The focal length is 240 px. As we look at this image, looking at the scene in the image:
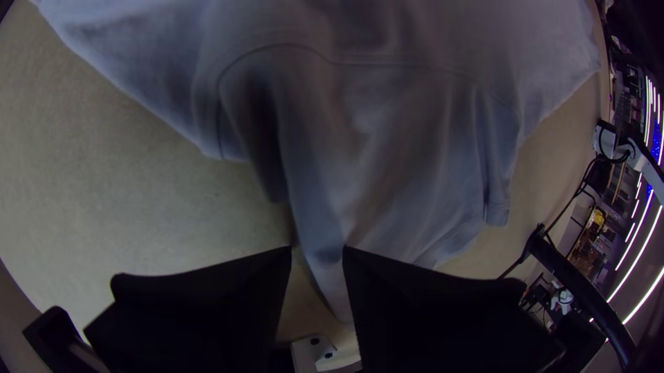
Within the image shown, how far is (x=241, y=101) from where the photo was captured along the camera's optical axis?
0.081 meters

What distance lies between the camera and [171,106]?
0.250 feet

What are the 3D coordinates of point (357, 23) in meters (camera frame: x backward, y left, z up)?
(-0.077, -0.016, 0.066)

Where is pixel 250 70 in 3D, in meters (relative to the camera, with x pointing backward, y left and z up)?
(-0.076, 0.024, 0.043)

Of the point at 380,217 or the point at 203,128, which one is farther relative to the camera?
the point at 380,217

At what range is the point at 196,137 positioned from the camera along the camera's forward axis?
8.5 cm

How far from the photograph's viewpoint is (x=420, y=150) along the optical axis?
0.362 ft

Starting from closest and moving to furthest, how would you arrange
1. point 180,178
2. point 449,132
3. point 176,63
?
point 176,63 < point 180,178 < point 449,132

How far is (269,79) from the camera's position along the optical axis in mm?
78

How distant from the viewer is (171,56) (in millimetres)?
67

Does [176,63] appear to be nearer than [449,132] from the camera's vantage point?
Yes

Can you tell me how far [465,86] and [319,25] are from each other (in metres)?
0.083

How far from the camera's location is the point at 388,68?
0.089m

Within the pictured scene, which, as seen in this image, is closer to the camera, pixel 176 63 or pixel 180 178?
pixel 176 63

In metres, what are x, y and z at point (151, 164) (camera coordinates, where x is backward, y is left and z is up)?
(-0.084, 0.070, 0.011)

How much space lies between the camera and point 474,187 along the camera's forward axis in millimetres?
128

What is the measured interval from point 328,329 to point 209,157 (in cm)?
15.1

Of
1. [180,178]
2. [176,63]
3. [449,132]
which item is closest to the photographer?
[176,63]

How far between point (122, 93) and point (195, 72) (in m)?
0.035

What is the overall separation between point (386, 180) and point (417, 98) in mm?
43

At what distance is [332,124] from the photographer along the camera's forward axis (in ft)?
0.303

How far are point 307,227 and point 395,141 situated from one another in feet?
0.187

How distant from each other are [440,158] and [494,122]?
48mm
